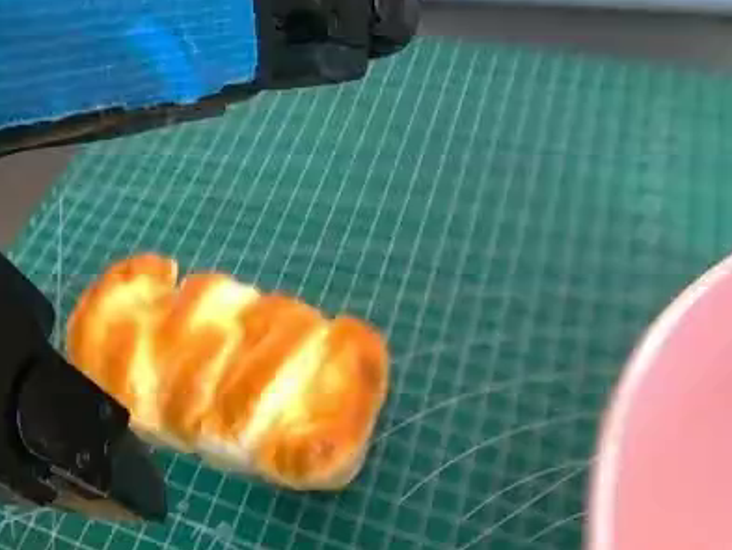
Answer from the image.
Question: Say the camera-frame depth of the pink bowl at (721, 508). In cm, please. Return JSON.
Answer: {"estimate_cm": 19.3}

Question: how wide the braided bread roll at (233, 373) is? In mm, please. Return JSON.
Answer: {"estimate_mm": 56}

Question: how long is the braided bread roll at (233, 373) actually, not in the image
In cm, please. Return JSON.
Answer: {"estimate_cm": 10.8}

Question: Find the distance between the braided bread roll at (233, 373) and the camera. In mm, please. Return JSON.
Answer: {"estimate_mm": 225}

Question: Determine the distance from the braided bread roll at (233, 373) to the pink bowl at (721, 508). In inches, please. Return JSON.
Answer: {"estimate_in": 5.4}

